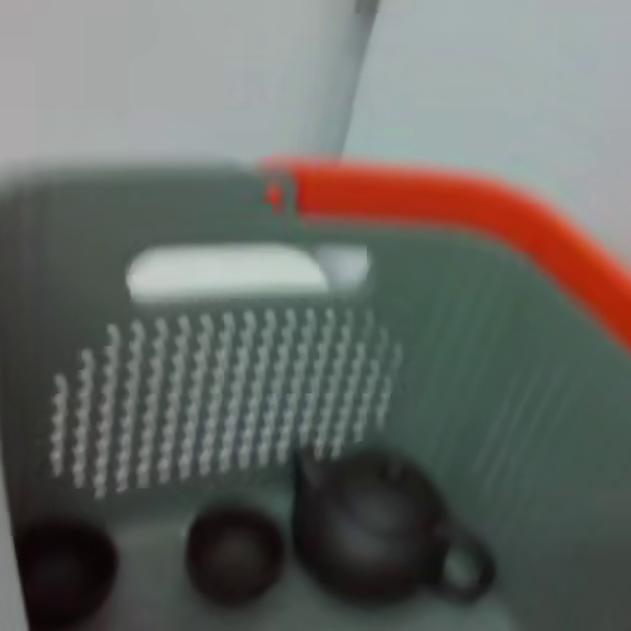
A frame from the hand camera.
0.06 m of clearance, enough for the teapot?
no
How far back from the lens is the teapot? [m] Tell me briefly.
About 0.422 m.
